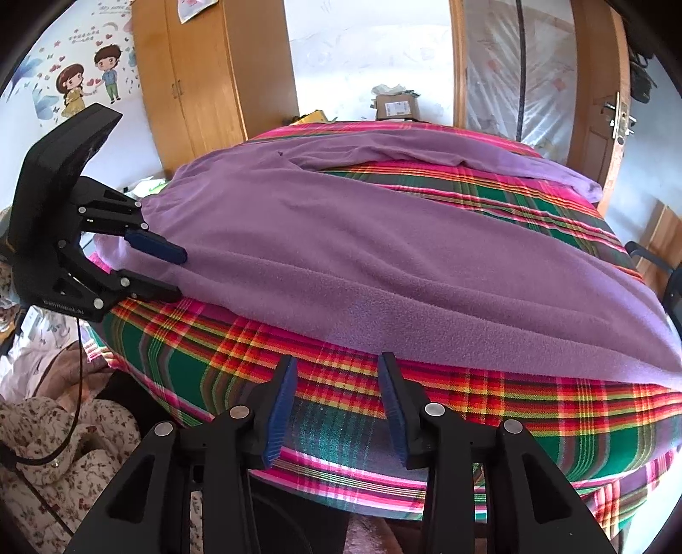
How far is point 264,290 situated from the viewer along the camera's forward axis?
0.533 ft

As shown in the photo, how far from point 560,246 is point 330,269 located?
0.197 m

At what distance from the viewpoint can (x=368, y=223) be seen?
0.197 m

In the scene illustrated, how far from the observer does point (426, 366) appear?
0.120 m

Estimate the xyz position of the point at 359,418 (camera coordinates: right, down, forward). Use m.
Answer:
(0.009, 0.058, 0.111)

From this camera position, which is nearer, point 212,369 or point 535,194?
point 212,369

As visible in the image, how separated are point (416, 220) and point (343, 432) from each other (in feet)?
0.545

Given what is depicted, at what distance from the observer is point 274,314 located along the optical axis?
15.3 centimetres

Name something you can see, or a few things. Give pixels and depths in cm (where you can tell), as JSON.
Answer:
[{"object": "plaid cloth", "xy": [192, 362], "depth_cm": 14.2}, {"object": "cardboard box", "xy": [394, 106], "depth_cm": 108.5}, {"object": "wooden door", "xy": [605, 106]}, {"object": "wooden wardrobe", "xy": [205, 76]}]

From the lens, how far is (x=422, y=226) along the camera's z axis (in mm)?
196

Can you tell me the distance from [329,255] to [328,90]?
158.7cm

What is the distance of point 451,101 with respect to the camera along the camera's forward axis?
1.044 m

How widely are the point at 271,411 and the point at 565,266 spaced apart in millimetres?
223

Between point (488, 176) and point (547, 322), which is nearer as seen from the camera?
point (547, 322)

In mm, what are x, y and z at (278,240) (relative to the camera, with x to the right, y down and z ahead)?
(-48, -40, 195)

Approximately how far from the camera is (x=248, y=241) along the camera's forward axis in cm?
20.1

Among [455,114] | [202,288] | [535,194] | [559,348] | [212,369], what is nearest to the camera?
[559,348]

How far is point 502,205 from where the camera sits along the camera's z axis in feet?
0.755
